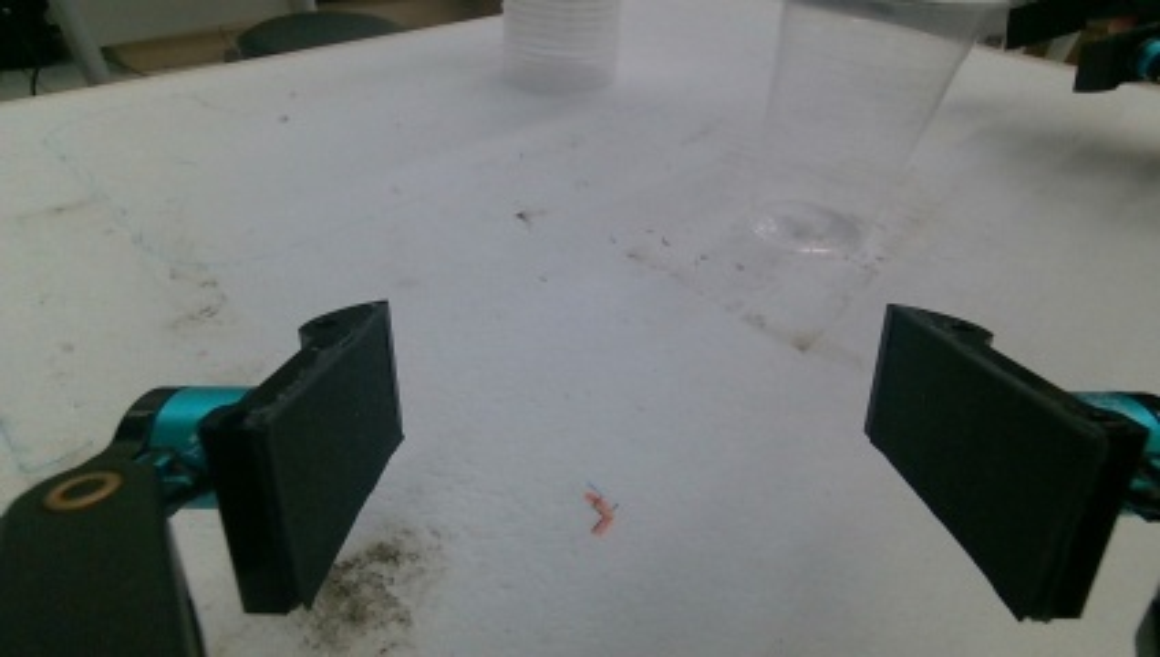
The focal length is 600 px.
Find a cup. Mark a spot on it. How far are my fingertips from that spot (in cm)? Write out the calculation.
Where the fingertips would meet: pixel (630, 367), depth ~ 11.4 cm
Cup: pixel (562, 34), depth ~ 33.1 cm
Forward = object depth - fingertip depth = 33.1 - 11.4 = 21.7 cm
Right of the fingertips ~ -2.0 cm
Down from the fingertips ~ -17.2 cm
Total distance = sqrt(forward**2 + right**2 + down**2) = sqrt(21.7**2 + (-2.0)**2 + (-17.2)**2) = 27.8 cm
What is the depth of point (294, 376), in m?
0.07
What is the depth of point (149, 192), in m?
0.24
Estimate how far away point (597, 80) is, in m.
0.36
